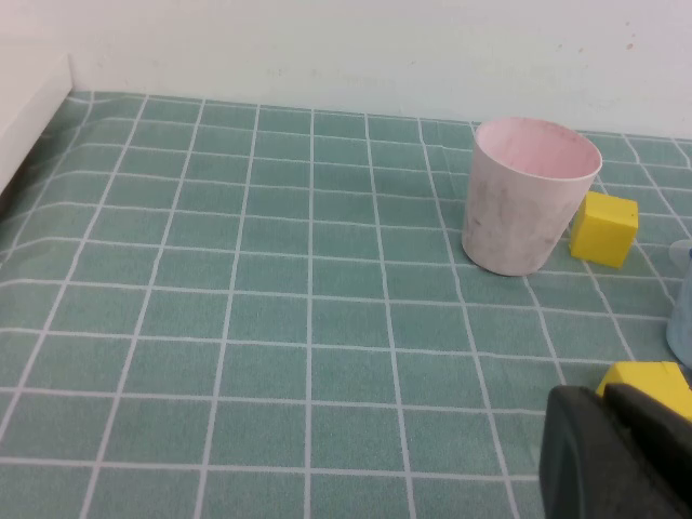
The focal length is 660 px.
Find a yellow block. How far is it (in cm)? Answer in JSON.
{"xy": [607, 222], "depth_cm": 45.3}
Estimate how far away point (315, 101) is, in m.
0.612
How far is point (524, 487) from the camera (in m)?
0.323
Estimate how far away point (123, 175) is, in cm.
49.1
